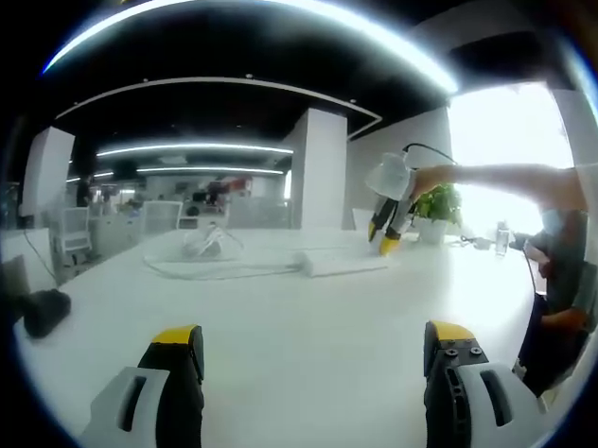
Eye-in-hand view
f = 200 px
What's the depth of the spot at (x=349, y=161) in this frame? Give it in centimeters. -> 330.8 cm.
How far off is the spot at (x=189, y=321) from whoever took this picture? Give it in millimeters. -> 176 mm.
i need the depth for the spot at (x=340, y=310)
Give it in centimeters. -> 23.0 cm.
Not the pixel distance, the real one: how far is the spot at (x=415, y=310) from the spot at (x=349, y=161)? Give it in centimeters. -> 340.0 cm.
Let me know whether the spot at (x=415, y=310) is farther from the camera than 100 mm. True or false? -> True.
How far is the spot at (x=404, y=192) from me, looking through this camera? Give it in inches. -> 12.4 in.
